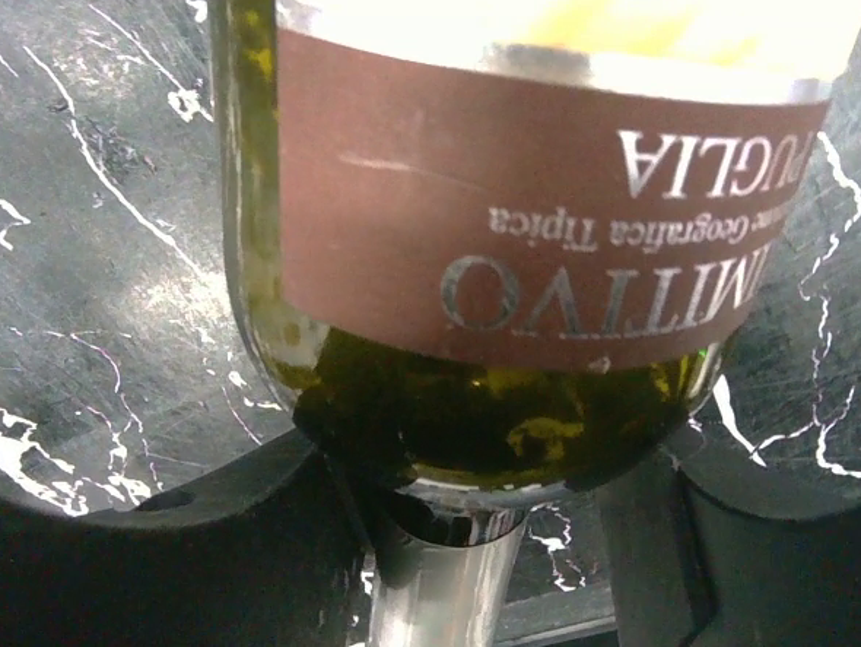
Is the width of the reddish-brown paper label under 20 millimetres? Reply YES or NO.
NO
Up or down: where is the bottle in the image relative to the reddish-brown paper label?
Up
